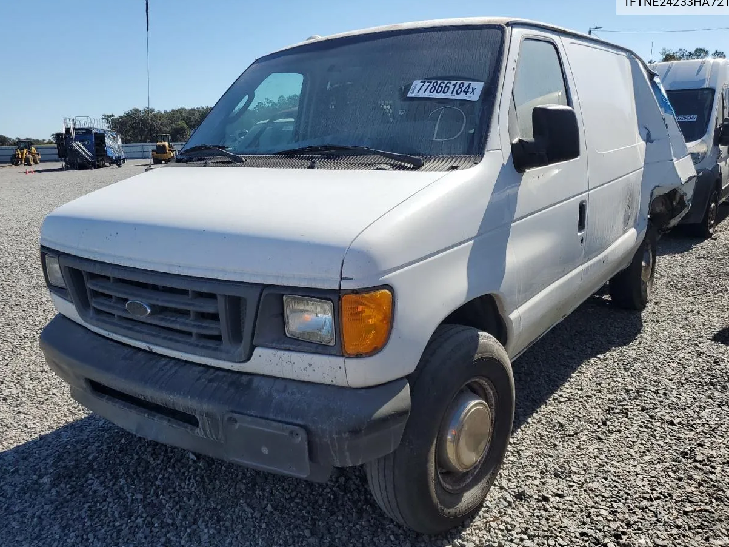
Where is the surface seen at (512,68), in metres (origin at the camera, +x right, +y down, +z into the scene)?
(0.73, -1.01, 2.85)

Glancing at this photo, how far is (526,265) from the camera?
2.84 m

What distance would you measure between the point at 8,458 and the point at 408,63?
9.90 ft

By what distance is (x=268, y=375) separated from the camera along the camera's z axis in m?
2.10

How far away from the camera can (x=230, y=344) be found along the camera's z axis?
6.98 ft

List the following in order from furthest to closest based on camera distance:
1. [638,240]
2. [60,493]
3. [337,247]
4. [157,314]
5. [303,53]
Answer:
[638,240] → [303,53] → [60,493] → [157,314] → [337,247]

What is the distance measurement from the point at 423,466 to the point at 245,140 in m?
2.06

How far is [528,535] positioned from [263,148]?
2.30m

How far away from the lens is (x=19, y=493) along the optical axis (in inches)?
113

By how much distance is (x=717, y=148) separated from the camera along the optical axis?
27.5ft

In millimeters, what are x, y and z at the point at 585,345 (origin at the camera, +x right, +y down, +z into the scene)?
(1765, 573, 4603)

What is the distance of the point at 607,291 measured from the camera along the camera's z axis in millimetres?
5913

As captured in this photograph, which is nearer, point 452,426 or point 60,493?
point 452,426

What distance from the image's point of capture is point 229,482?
9.60 ft

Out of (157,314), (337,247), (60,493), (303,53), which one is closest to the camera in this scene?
(337,247)

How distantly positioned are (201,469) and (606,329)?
11.5ft

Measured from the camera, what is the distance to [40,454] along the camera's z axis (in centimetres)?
320

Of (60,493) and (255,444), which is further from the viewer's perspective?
(60,493)

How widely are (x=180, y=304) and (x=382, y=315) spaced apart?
79 cm

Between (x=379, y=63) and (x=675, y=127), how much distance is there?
3.87 m

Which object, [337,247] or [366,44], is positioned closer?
[337,247]

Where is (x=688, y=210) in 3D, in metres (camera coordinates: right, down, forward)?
(3.16, -0.62, 5.63)

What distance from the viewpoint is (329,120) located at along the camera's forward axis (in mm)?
3033
